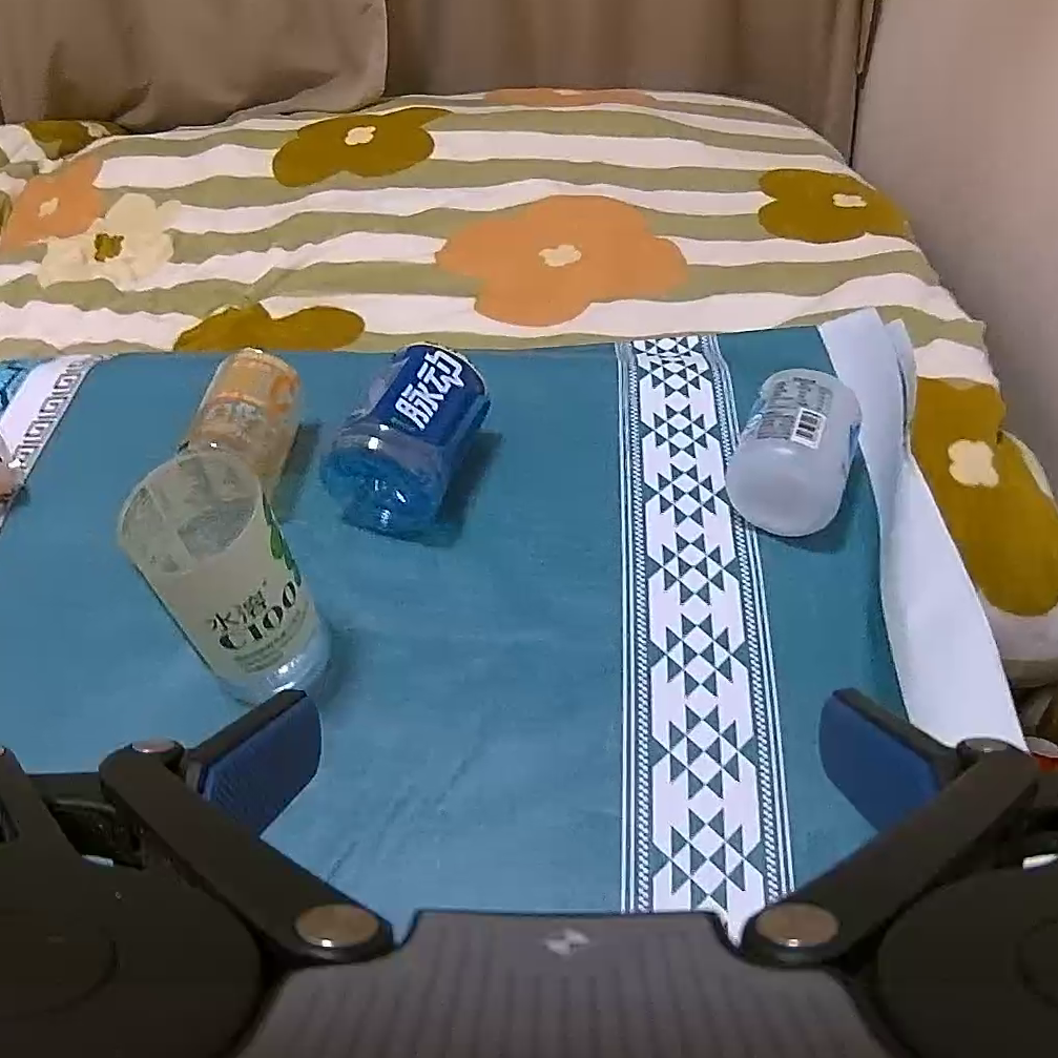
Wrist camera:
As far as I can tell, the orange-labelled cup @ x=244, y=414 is 15.3 inches from the camera.
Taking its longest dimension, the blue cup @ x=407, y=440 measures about 4.1 inches.
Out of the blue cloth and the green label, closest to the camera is the green label.
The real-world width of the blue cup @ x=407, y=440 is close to 2.5 inches.
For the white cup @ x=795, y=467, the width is 2.3 inches.
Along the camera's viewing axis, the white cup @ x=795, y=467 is 14.4 inches out.
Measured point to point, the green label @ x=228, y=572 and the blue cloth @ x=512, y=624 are 5.6 inches apart.
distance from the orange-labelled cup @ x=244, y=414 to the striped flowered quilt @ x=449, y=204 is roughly 27.3 inches
